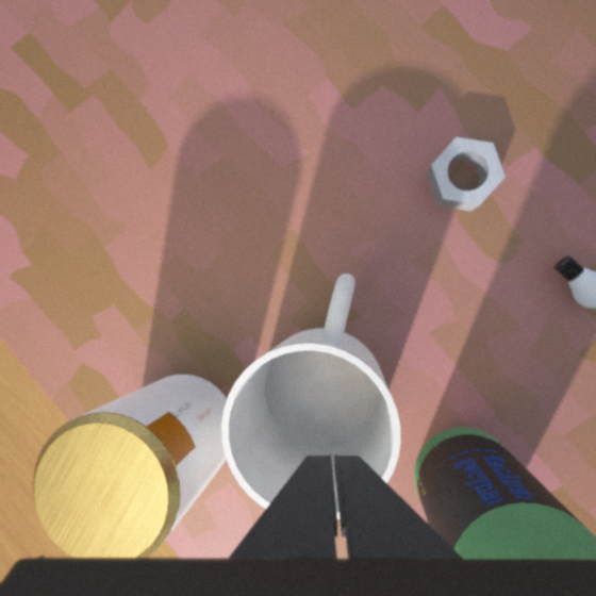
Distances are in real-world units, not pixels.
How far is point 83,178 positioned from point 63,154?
0.024 meters

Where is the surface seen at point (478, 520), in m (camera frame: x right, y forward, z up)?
(0.076, 0.187, -0.094)

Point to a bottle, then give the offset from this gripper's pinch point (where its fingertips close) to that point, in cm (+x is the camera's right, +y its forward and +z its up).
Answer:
(493,501), offset (7.3, 4.4, -3.4)

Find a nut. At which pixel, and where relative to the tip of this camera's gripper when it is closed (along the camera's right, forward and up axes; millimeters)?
[478,160], offset (102, 130, 141)

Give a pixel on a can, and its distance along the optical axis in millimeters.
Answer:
(130, 468), 204 millimeters

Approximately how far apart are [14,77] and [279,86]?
0.655ft

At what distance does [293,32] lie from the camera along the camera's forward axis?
30.5cm

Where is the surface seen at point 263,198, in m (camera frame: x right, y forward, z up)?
(-0.024, 0.308, 0.069)

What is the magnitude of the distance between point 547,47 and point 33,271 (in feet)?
1.266

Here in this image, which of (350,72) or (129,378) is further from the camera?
(129,378)

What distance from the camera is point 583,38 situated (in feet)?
0.928

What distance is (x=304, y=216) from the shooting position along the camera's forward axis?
1.000 feet

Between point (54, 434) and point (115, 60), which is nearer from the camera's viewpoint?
point (54, 434)

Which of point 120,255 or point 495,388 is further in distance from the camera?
point 120,255

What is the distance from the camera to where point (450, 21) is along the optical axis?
29.2 cm

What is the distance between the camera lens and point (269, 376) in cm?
30.4

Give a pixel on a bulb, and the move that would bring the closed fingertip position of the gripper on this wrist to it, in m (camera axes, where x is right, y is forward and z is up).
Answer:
(579,281), offset (0.159, 0.120, 0.065)

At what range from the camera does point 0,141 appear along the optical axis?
0.331 m

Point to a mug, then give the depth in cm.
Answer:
[310,407], 30.1 cm

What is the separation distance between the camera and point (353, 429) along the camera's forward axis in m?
0.298

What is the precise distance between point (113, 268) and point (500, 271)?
26.8 centimetres

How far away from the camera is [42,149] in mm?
327
